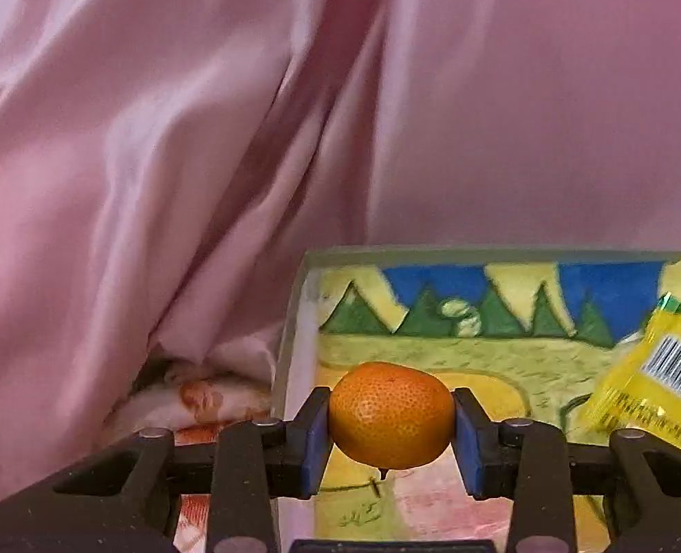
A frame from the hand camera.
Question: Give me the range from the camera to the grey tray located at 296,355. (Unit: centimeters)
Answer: approximately 28.0 cm

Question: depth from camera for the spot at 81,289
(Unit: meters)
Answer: approximately 0.209 m

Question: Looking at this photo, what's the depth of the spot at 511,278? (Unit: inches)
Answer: approximately 13.6 in

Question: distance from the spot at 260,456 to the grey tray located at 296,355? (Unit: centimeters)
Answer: approximately 18.9 cm

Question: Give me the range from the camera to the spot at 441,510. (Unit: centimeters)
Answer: approximately 18.8 cm

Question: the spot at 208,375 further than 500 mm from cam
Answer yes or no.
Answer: no

